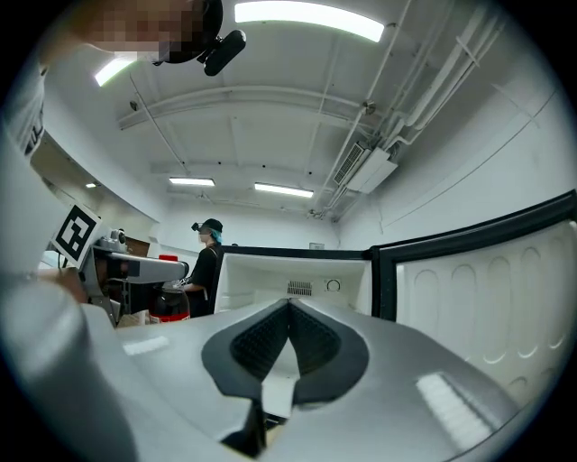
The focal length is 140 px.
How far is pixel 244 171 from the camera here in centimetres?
306.0

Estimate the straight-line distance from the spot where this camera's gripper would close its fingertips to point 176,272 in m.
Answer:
0.145

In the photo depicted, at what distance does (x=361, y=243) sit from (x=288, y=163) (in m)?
2.459

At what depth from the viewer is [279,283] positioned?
499mm

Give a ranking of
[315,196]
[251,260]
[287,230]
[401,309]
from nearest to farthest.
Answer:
[401,309]
[251,260]
[315,196]
[287,230]

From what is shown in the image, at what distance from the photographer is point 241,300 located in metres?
0.416

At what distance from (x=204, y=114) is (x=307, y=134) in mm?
1858

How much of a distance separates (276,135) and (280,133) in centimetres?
10.2

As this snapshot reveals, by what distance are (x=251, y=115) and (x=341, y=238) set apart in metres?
3.812

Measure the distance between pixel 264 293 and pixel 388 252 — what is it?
1.462 feet

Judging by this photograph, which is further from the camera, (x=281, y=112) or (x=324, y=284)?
(x=281, y=112)

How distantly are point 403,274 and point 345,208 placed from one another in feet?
13.041

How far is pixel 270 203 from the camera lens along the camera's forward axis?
397.3cm

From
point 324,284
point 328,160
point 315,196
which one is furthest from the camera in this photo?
point 315,196

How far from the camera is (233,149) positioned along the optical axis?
2.517 metres

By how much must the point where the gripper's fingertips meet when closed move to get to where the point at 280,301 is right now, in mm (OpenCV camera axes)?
(1, 3, -8)

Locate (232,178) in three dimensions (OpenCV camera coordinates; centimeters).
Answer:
(-144.2, -132.0, 323.4)

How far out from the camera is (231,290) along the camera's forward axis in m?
0.368

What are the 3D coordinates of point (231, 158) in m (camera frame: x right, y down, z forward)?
(-1.288, -1.608, 2.742)

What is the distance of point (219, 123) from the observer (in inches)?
76.52

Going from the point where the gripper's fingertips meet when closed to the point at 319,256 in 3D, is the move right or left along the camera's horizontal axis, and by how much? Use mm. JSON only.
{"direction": "right", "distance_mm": 77}

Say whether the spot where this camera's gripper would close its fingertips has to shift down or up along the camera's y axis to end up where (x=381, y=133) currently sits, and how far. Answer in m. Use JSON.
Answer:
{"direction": "up", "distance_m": 1.482}

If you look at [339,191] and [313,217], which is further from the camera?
[313,217]

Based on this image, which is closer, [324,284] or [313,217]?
[324,284]

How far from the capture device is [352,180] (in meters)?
2.295

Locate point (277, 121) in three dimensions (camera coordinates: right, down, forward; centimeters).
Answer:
(-18.8, -183.7, 195.3)

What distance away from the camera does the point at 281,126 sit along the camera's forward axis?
2.045 meters
